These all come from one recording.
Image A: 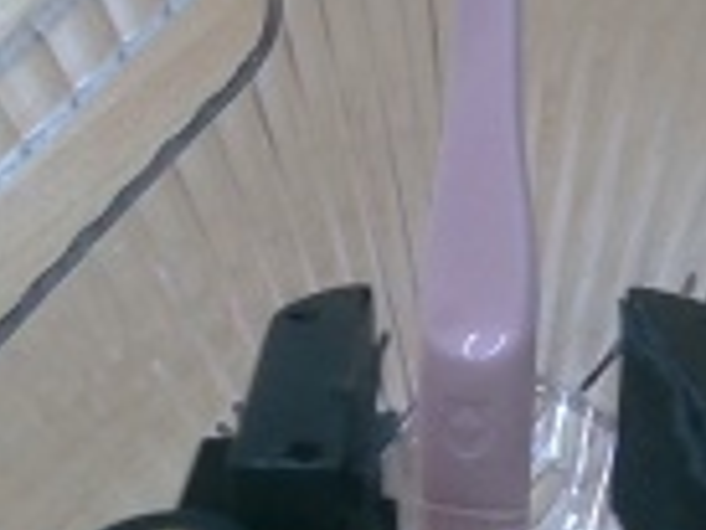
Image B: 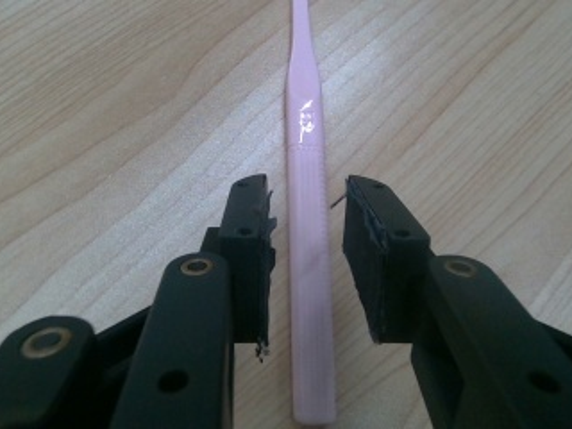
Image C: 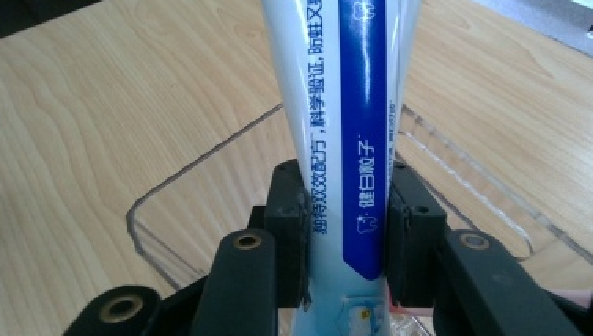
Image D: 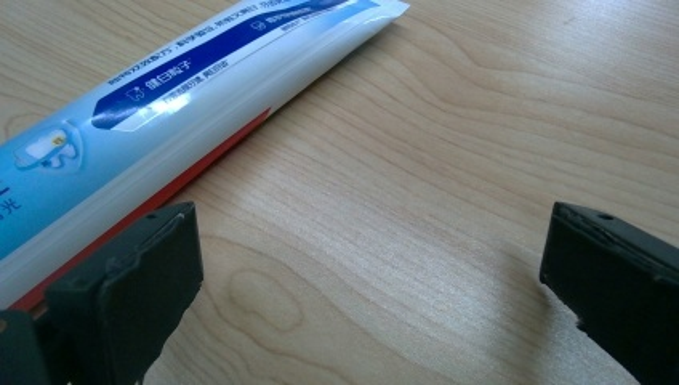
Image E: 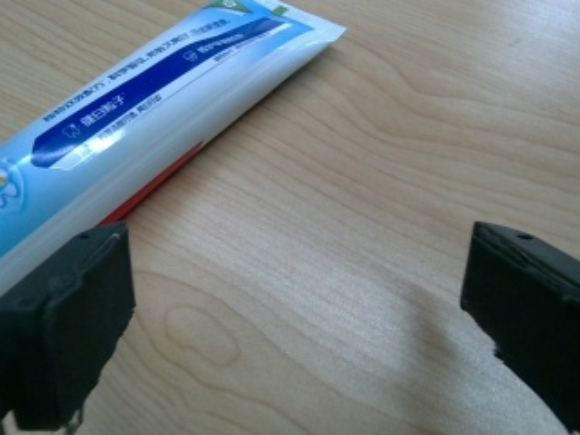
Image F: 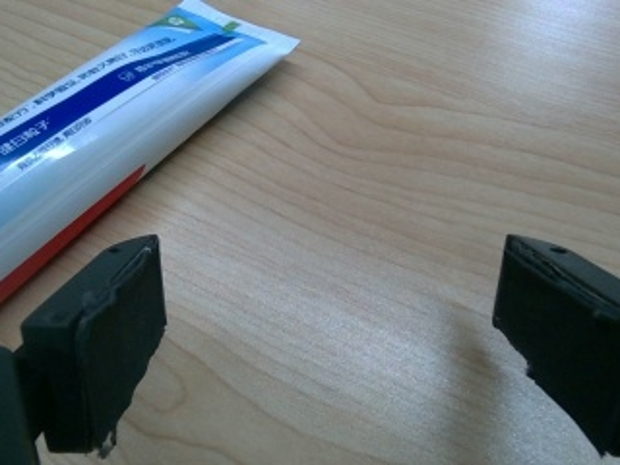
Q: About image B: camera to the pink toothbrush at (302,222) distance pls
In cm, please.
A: The camera is 13.1 cm from the pink toothbrush at (302,222).
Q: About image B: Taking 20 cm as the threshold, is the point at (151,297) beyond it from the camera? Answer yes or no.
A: No
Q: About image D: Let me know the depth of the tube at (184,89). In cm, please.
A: I'd estimate 10.5 cm.
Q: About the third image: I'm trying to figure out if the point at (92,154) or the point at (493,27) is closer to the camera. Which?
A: Looks like the point at (92,154).
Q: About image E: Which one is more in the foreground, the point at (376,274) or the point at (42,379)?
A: The point at (42,379) is closest.
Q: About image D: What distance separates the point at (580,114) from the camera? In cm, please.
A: Estimated at 12.9 cm.
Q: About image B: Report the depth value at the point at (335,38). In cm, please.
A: Its depth is about 14.8 cm.
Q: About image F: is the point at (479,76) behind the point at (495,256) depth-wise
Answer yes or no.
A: Yes
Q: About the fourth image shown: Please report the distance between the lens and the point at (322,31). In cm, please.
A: It's roughly 13.0 cm from the lens.
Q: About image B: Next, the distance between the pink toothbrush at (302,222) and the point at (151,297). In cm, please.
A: Somewhere around 5.4 cm.
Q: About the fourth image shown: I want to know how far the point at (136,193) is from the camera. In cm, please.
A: Depth: 10.1 cm.
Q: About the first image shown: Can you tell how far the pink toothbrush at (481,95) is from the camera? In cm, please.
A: 10.5 cm from the camera.
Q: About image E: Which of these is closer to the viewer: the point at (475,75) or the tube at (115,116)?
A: It looks like the tube at (115,116) is nearer.
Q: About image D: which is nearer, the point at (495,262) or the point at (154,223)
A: Pretty sure it's the point at (154,223).
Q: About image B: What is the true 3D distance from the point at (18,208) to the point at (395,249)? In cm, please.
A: My estimate is 11.7 cm.
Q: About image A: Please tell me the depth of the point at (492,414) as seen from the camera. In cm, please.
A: The point at (492,414) sits about 10.2 cm away.
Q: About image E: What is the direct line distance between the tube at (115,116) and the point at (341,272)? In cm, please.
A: The distance is about 8.5 cm.
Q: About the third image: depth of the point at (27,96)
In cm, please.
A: It's roughly 30.1 cm from the lens.
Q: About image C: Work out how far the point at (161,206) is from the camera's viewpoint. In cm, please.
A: It's 22.9 cm away.
